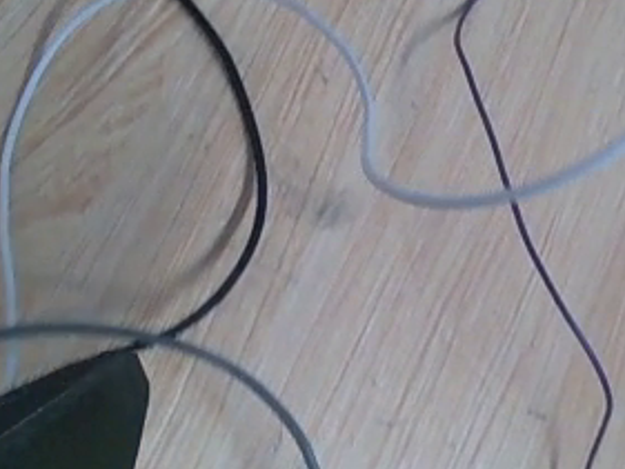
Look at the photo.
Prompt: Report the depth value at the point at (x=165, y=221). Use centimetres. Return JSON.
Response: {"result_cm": 22.3}

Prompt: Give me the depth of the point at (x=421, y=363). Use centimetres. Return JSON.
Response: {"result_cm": 24.7}

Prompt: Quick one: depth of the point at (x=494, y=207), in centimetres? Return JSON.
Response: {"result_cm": 27.0}

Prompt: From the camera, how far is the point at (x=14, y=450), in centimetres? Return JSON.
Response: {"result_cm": 10.4}

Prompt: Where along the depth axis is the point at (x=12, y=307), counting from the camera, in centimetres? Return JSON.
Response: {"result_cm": 20.3}

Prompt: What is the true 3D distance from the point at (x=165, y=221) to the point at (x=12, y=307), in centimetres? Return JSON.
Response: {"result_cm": 4.2}

